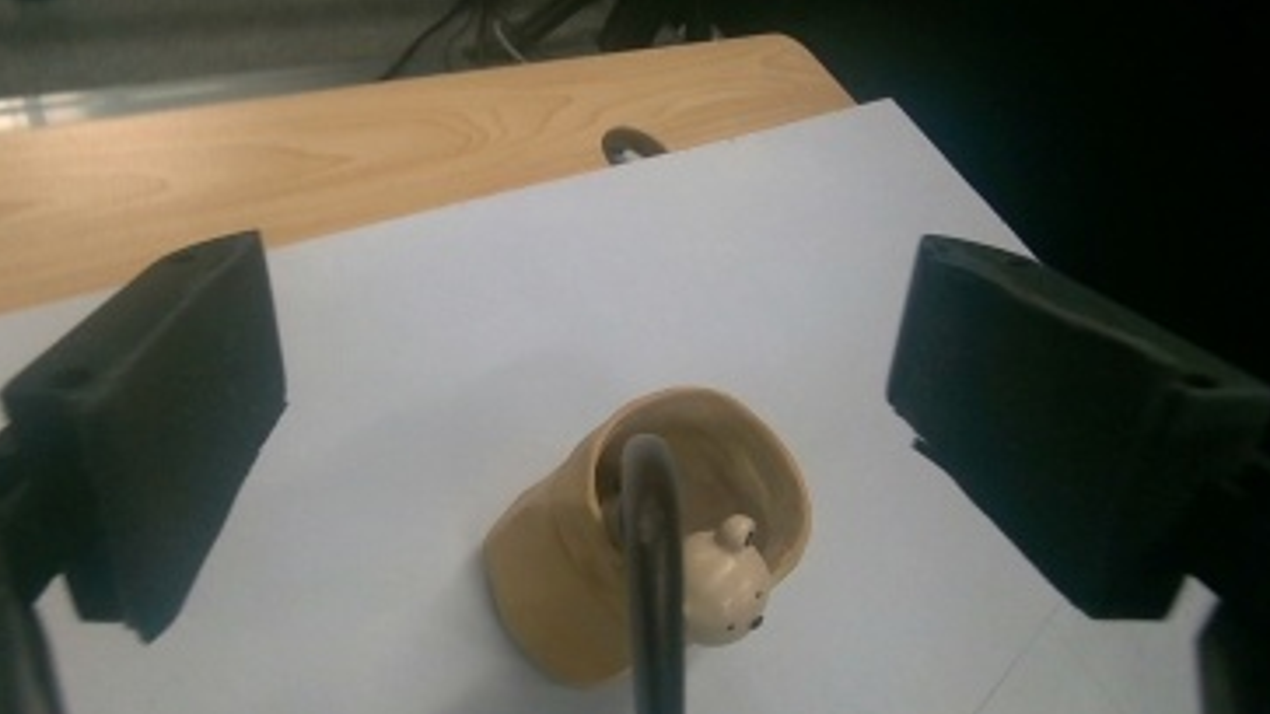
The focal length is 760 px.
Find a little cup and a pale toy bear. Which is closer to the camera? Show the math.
Little cup: pixel (621, 572), depth ≈ 20.0 cm
Pale toy bear: pixel (718, 575), depth ≈ 18.0 cm
Compare the depths: 18.0 < 20.0
Closer: pale toy bear
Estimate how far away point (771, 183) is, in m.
0.455
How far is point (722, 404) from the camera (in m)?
0.242
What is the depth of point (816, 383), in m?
0.379
